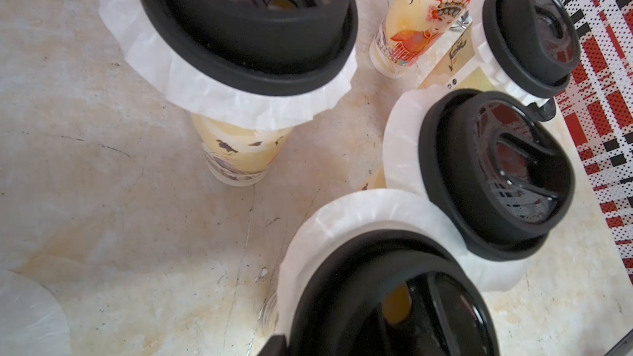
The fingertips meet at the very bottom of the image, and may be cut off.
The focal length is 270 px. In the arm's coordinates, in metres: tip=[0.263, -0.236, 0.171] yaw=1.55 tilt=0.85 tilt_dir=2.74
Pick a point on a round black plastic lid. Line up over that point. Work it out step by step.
Round black plastic lid: pixel (244, 37)
Spot straight below the gripper: (273, 310)
Error right in the picture ≈ -0.045 m
Error up in the picture ≈ 0.095 m
Picture right, in the arm's axes = (cos(yaw), sin(yaw)) = (cos(1.55), sin(1.55)) = (0.021, 1.000)
Picture up, in the arm's axes = (-sin(yaw), cos(yaw)) = (-1.000, 0.021)
Move = error right × picture right + error up × picture up = -0.045 × (0.021, 1.000) + 0.095 × (-1.000, 0.021) = (-0.096, -0.043) m
Target = tip + move = (0.263, -0.236) + (-0.096, -0.043) = (0.167, -0.279) m
Distance to move = √((-0.096)² + (-0.043)²) = 0.105 m
Lined up before moving (within 0.02 m)? 0.105 ≥ 0.02, so no
